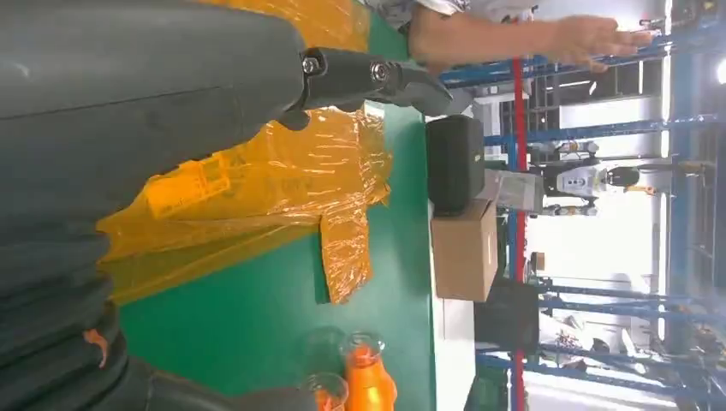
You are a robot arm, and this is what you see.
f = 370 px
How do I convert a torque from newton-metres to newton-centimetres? Multiply by 100, since there are 100 centimetres in a metre.
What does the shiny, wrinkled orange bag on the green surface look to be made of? Thin translucent plastic
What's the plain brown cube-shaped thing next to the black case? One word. Box
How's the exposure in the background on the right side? Bright, partly blown out
What's the depth of the cardboard box @ 463,250 in this frame? Reply in plain English. Looks like 85.9 centimeters.
Kindly provide the distance between the cardboard box @ 463,250 and the spot at pixel 324,251. Reply in plain English. roughly 49.1 centimeters
